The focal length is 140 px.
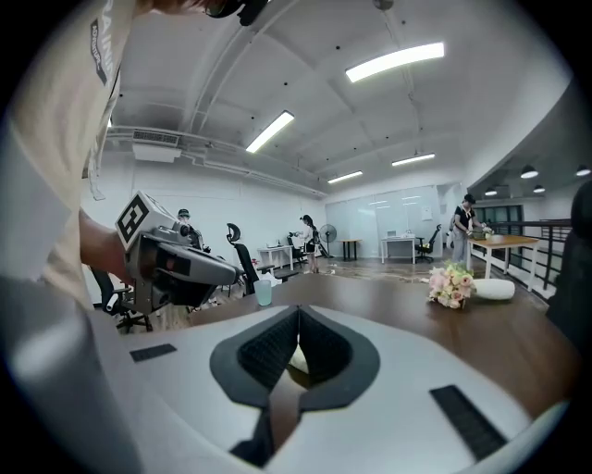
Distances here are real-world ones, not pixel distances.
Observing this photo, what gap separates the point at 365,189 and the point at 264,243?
413.8cm

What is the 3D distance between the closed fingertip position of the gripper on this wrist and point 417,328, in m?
0.45

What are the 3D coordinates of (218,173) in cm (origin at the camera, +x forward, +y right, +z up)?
(316.6, -212.6, 169.0)

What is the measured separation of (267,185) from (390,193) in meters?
4.16

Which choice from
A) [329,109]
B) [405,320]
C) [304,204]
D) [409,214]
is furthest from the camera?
[304,204]

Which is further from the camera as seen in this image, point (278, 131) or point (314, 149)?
point (314, 149)

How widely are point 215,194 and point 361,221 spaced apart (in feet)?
15.85

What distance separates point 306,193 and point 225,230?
3519 millimetres

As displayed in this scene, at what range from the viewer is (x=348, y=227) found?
17.579ft

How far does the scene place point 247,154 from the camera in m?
3.38

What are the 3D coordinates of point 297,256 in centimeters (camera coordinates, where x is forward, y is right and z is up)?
(460.3, -8.5, -62.7)

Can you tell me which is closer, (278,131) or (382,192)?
(278,131)

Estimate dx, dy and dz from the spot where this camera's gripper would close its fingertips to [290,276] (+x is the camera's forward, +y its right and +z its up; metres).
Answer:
(1.223, -0.081, -0.320)

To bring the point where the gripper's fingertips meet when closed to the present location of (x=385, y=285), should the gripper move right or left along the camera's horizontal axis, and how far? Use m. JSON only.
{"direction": "right", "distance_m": 0.457}

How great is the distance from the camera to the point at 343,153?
4.17 metres

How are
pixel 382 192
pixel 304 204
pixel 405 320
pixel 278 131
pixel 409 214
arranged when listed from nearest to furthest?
pixel 405 320
pixel 278 131
pixel 409 214
pixel 382 192
pixel 304 204

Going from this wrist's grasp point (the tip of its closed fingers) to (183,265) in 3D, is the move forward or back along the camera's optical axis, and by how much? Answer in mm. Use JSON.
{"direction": "forward", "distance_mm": 24}

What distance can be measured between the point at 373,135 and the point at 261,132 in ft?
10.52

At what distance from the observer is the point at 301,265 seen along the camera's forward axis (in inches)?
182.37

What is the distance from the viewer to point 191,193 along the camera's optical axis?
2.69 m

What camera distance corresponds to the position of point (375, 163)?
4.46 metres

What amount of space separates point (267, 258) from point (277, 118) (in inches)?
132.62

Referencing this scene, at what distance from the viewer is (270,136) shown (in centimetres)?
211.9

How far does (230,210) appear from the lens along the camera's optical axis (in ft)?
11.06

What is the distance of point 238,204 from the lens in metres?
3.53

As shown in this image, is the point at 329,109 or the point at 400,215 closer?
the point at 329,109

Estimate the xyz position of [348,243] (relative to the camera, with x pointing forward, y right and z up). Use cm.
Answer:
(523.2, 186.7, -22.7)
